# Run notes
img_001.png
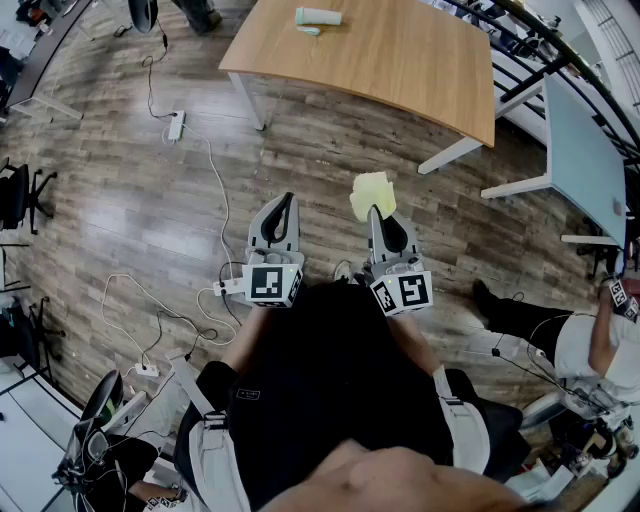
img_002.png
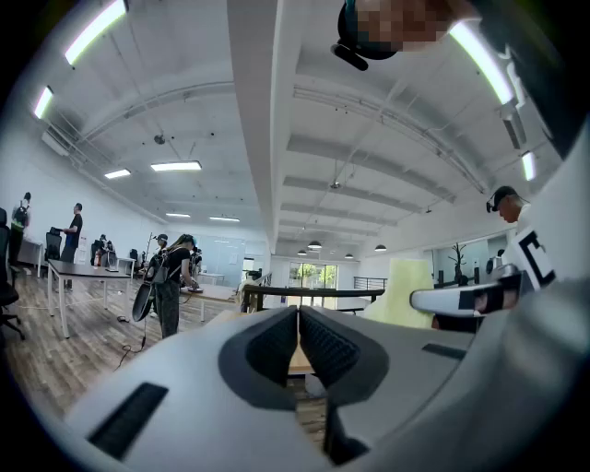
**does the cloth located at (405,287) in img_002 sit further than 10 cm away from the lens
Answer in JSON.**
{"result": true}

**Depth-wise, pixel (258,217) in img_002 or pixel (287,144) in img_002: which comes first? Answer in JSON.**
{"result": "pixel (287,144) in img_002"}

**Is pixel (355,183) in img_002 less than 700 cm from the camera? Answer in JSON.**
{"result": true}

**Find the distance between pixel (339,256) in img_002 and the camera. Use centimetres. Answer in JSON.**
{"result_cm": 590}

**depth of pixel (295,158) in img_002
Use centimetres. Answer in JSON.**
{"result_cm": 299}

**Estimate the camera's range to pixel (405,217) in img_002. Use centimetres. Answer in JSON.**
{"result_cm": 489}

